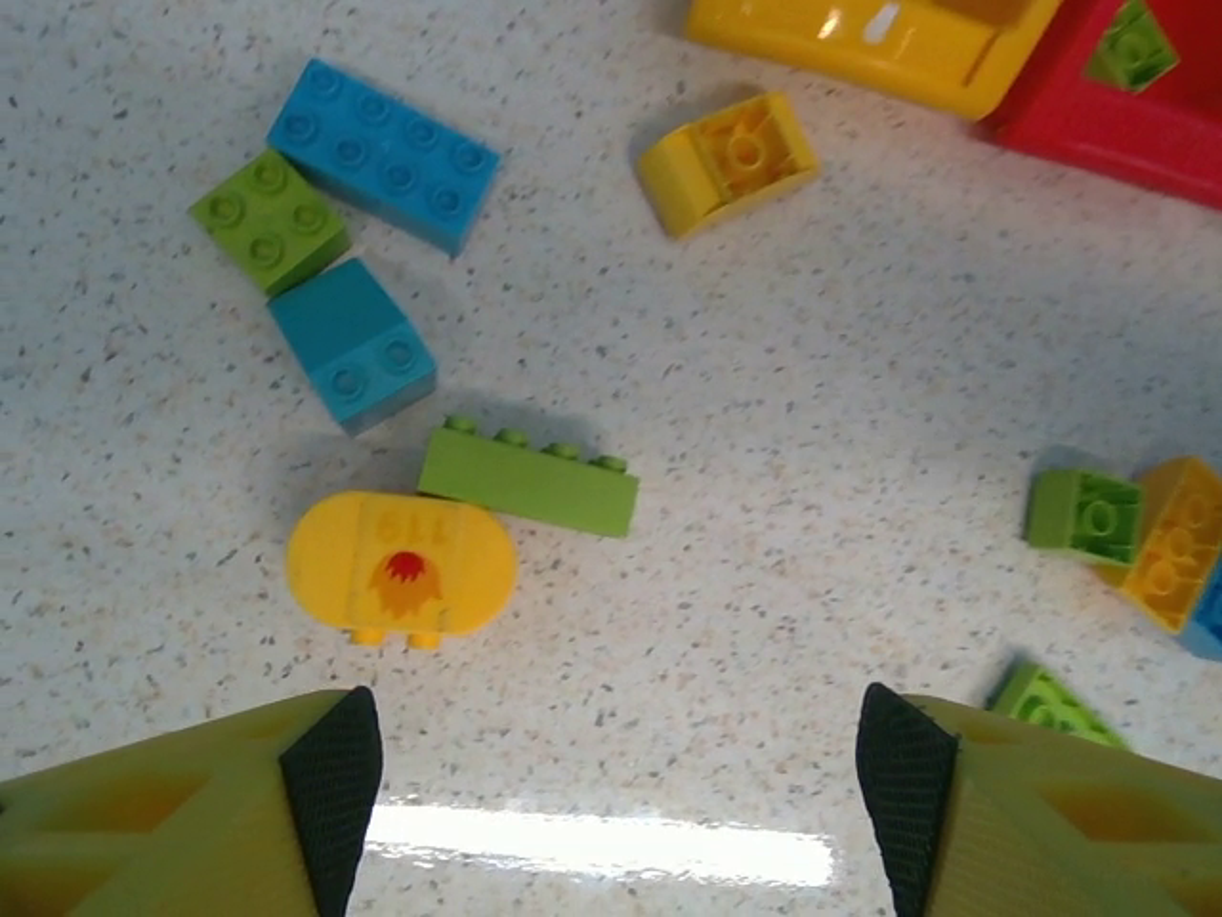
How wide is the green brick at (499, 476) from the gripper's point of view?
2 centimeters
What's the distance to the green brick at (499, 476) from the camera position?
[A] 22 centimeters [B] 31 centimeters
A
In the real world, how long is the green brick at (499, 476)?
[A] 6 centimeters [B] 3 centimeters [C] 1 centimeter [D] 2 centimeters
A
